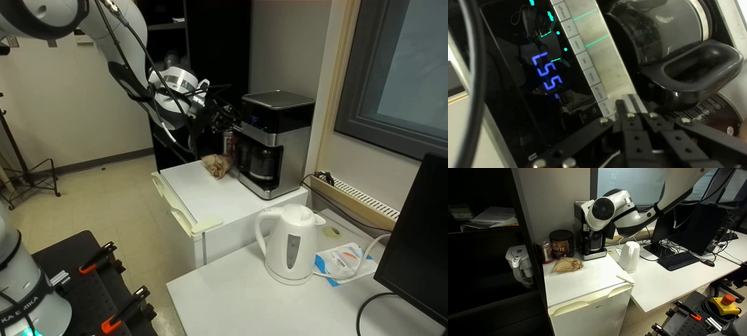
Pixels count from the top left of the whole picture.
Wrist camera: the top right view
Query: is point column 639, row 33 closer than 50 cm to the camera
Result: Yep.
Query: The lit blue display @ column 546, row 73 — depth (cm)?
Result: 16.3 cm.
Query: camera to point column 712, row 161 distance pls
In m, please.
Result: 0.079 m.
